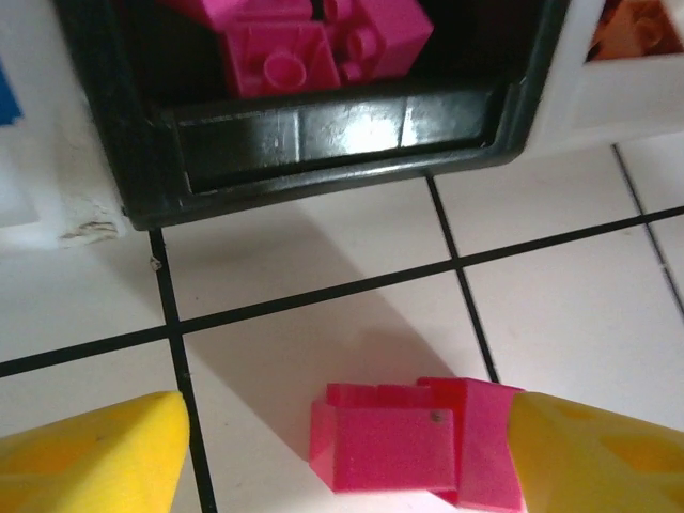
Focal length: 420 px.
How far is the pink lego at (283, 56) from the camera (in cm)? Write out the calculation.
True size ≈ 3.3 cm
Endpoints: (226, 62), (330, 52)
Size in the image = sqrt((330 - 226)^2 + (62 - 52)^2) = 104 px
Depth = focal length * true size / size in the image = 420 * 3.3 / 104 = 13.3 cm
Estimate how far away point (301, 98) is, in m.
0.104
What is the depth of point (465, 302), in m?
0.153
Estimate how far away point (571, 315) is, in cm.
16.4
